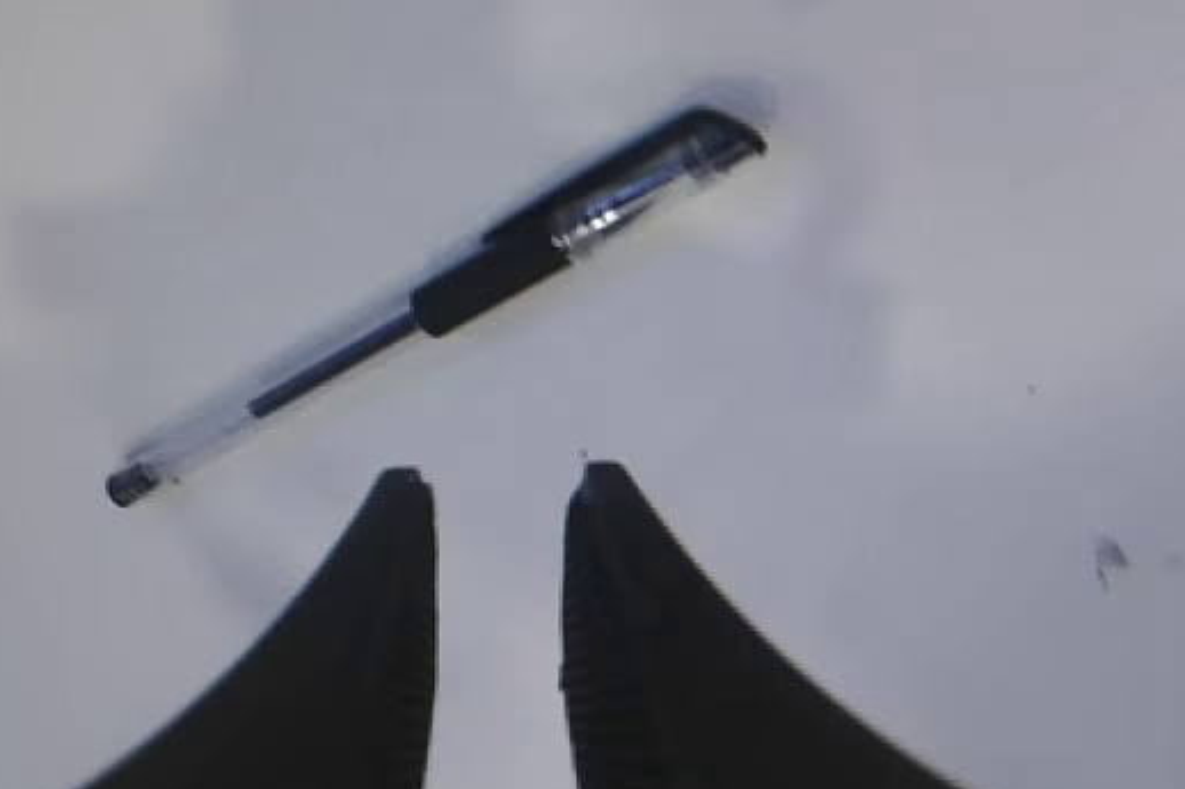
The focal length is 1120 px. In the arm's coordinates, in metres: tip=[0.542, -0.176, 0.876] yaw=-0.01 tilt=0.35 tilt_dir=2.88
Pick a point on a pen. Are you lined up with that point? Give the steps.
Pen: at (703, 145)
Going straight down, the gripper lands at: (641, 255)
Gap right in the picture ≈ 0.010 m
Gap up in the picture ≈ 0.022 m
Picture right, in the arm's axes = (cos(yaw), sin(yaw)) = (cos(-0.01), sin(-0.01)) = (1.000, -0.010)
Picture up, in the arm's axes = (-sin(yaw), cos(yaw)) = (0.010, 1.000)
Move = gap right × picture right + gap up × picture up = 0.010 × (1.000, -0.010) + 0.022 × (0.010, 1.000) = (0.010, 0.022) m
Target = tip + move = (0.542, -0.176) + (0.010, 0.022) = (0.552, -0.154) m
Length of the move = √(0.010² + 0.022²) = 0.024 m
Lined up (within 0.02 m)? 0.024 ≥ 0.02, so no
